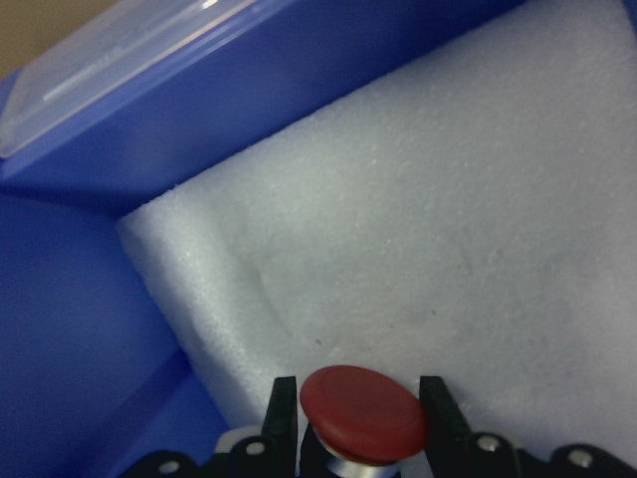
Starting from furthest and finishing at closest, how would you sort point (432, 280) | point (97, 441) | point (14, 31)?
point (14, 31), point (432, 280), point (97, 441)

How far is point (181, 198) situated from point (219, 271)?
0.027m

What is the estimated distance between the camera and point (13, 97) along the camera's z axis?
126 mm

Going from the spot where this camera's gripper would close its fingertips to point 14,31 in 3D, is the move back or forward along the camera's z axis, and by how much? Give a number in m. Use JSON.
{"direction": "forward", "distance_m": 0.020}

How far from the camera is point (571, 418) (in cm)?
14.7

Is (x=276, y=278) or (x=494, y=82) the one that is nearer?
(x=494, y=82)

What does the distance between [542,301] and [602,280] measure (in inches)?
0.70

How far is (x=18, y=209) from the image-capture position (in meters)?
0.128

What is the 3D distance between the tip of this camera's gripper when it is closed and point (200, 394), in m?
0.056

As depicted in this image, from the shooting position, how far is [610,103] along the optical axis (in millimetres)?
128

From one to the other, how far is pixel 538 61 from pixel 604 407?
0.108 m

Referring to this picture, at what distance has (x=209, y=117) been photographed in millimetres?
128

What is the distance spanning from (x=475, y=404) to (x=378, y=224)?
0.067m

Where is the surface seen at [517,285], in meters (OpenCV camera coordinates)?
(0.060, 0.014, 0.141)

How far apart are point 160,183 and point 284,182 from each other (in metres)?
0.041

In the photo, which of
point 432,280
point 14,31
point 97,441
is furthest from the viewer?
point 14,31

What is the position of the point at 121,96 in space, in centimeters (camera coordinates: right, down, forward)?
(-4.8, -3.5, 11.2)

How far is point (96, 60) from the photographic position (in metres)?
0.118

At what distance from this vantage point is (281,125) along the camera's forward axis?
14.4 cm

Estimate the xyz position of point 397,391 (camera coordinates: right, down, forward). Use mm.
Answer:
(24, 47, 143)

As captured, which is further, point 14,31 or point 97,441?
point 14,31

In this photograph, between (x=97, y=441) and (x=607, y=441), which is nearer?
(x=97, y=441)

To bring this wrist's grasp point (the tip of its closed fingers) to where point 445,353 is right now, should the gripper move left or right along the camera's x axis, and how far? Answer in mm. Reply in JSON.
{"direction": "right", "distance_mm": 28}

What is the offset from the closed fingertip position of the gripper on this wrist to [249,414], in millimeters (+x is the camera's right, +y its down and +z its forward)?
(-38, 5, 4)

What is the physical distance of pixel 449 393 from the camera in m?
0.142

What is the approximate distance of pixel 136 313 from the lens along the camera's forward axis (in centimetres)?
15.5

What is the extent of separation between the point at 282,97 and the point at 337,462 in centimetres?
10.3
